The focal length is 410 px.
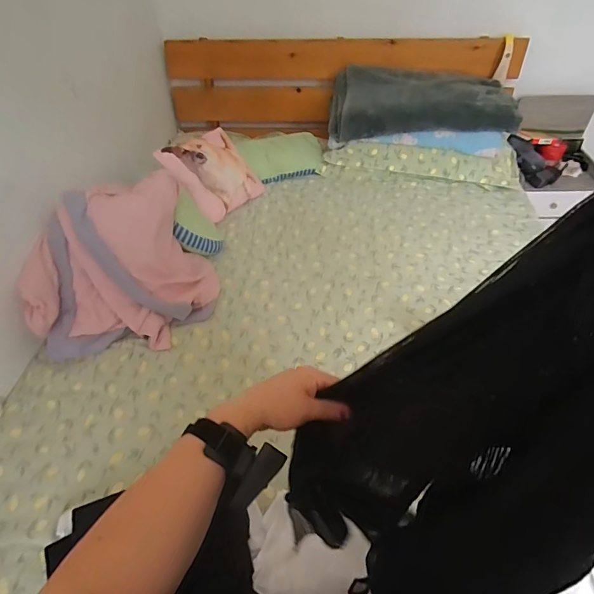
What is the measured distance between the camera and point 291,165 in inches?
64.36

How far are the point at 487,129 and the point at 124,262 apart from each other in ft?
4.298

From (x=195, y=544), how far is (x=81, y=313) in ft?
2.699

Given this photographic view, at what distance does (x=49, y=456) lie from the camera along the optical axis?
2.787 ft

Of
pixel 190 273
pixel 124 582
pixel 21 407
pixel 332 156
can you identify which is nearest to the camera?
pixel 124 582

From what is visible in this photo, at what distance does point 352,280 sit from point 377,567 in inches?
30.52

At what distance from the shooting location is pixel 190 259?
1.210m

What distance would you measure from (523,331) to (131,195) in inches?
39.94

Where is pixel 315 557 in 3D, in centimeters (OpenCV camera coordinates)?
(2.9, 40.3, 63.5)

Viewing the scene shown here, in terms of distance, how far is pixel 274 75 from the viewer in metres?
1.765

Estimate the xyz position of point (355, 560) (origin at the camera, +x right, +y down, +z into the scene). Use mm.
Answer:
(87, 394, 616)

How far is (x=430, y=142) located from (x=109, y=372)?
131.7 cm

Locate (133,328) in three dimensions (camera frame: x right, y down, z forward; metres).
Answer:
(-0.426, 0.082, 1.072)

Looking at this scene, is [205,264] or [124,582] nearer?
[124,582]

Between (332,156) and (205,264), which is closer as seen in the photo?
(205,264)

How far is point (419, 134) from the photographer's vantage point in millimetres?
1510

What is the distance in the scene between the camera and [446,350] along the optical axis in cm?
33.6

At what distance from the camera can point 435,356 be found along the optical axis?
0.344 m

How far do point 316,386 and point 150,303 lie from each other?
0.752 meters

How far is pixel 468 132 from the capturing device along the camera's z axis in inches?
58.57

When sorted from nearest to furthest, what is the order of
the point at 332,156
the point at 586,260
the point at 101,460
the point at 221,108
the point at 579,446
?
the point at 586,260 → the point at 579,446 → the point at 101,460 → the point at 332,156 → the point at 221,108

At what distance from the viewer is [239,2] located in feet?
6.650

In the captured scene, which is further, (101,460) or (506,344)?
(101,460)
